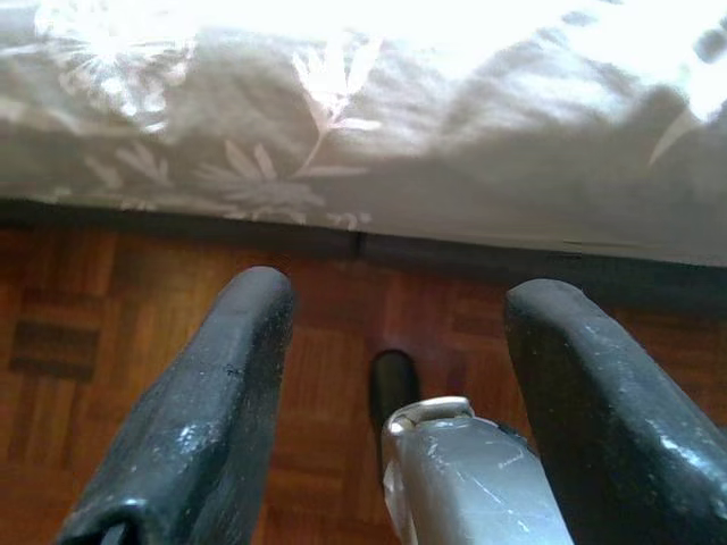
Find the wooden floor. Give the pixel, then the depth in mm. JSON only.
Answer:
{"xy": [135, 329], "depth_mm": 702}

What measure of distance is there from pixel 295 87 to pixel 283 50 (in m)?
0.02

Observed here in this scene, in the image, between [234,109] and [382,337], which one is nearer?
[234,109]

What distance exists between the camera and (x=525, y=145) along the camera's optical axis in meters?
0.25

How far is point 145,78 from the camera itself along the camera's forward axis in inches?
10.08

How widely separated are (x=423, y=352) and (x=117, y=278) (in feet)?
1.58

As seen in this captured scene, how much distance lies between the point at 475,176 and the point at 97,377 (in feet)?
2.23

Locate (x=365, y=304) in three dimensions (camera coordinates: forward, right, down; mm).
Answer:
(689, 0, 52)

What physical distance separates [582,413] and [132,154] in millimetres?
289

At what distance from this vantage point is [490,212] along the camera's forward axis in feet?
0.94

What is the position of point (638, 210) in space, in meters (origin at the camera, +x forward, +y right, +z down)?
(0.272, 0.164, -0.036)

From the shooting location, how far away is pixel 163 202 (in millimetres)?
320

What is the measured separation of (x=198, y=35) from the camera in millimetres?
249

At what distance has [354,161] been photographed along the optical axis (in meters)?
0.26

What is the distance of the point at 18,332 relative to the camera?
717mm

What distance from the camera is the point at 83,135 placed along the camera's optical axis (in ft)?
0.90

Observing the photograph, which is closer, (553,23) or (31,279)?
(553,23)
